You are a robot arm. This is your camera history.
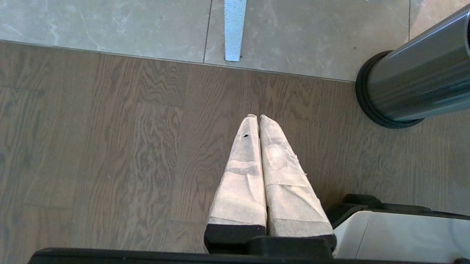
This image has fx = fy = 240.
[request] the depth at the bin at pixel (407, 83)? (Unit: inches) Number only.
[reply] 21.3
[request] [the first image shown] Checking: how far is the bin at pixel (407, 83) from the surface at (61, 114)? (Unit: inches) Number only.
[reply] 35.1
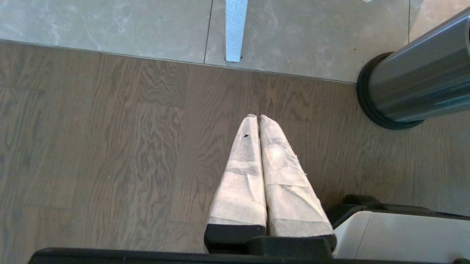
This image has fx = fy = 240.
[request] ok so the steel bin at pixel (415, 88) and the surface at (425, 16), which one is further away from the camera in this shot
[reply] surface at (425, 16)
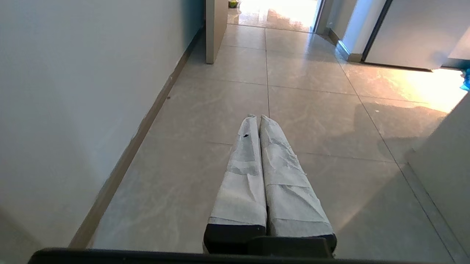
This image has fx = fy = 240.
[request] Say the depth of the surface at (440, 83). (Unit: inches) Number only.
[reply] 73.0
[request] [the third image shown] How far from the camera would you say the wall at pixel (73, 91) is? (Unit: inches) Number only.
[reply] 24.8
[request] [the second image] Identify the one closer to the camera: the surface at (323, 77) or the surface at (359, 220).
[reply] surface at (359, 220)
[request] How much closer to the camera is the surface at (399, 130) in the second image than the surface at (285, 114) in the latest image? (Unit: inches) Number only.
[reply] 26.6
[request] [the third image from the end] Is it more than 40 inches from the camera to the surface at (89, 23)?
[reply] no
